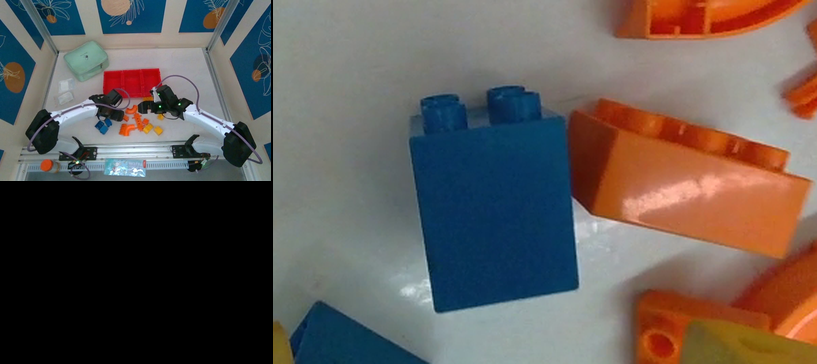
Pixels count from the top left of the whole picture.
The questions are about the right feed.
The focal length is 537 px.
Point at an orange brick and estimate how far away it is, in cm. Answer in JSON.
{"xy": [687, 181], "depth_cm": 11.3}
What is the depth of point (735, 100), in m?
0.14
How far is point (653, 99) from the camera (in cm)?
14.2
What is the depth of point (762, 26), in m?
0.13
